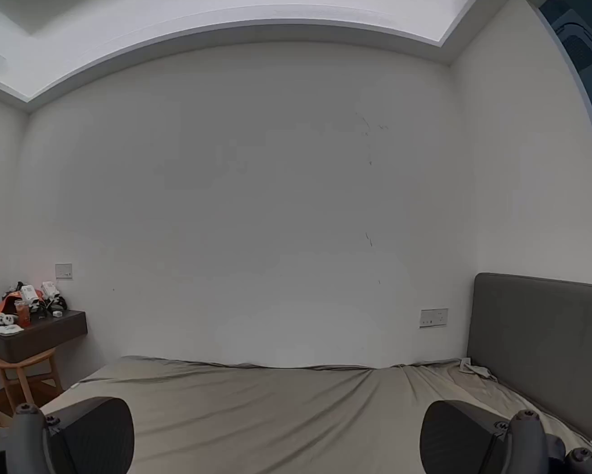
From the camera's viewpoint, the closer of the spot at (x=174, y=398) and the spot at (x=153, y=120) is the spot at (x=174, y=398).
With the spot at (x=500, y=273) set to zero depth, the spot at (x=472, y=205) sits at 0.7 feet.
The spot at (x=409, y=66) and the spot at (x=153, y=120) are 5.0 feet apart.
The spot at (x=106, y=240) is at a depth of 3.8 feet.
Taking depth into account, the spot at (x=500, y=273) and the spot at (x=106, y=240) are 6.9 feet apart.
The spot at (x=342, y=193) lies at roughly 4.0 feet from the camera.
